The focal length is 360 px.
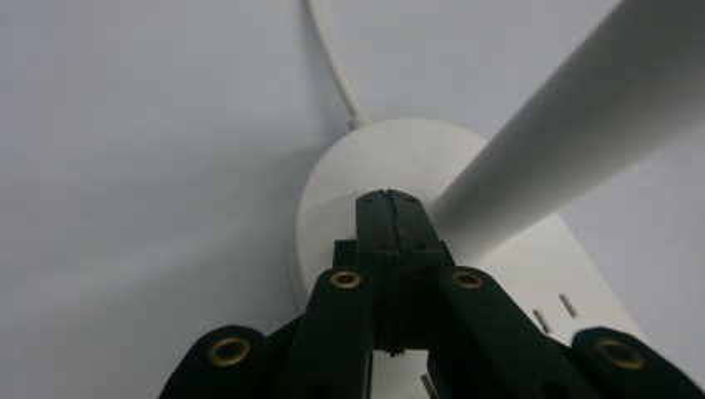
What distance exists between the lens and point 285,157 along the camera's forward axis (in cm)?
15.8

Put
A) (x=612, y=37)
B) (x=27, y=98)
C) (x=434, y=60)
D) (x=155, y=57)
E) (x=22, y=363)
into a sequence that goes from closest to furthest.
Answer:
(x=612, y=37)
(x=22, y=363)
(x=27, y=98)
(x=155, y=57)
(x=434, y=60)

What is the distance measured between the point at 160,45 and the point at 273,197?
0.310ft

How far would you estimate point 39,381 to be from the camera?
107 millimetres

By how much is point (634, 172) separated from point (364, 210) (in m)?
0.191

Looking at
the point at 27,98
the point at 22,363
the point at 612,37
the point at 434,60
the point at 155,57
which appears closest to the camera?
the point at 612,37

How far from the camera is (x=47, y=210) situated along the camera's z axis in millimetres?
128

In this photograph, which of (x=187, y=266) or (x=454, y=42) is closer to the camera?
(x=187, y=266)

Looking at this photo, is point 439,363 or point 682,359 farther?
point 682,359

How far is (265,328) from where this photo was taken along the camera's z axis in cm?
12.6

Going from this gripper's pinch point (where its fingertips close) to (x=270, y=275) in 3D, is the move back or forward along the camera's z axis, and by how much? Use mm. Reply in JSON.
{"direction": "forward", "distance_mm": 21}

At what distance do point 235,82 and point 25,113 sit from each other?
0.268 feet

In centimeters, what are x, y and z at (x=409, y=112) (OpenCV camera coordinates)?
(2.9, -4.5, 18.5)

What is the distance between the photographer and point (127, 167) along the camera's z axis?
0.462 feet

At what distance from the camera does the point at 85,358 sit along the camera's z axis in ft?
0.366

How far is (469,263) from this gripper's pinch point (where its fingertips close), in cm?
3.0

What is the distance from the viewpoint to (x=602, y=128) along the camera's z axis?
0.059m

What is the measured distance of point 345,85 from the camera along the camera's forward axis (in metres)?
0.171

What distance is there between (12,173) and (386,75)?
0.165 metres

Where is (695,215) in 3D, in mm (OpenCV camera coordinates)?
(188, 8, 197)

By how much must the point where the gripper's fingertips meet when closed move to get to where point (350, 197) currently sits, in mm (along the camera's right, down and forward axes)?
(-10, -8, 7)

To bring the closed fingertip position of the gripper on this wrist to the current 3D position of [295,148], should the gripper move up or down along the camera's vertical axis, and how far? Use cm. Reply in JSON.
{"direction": "up", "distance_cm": 3.0}

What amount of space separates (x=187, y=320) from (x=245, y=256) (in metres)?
0.028

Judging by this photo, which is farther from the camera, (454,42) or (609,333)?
(454,42)

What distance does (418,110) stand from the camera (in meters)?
0.187

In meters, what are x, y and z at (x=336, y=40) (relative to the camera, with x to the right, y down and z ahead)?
(-0.009, -0.087, 0.196)
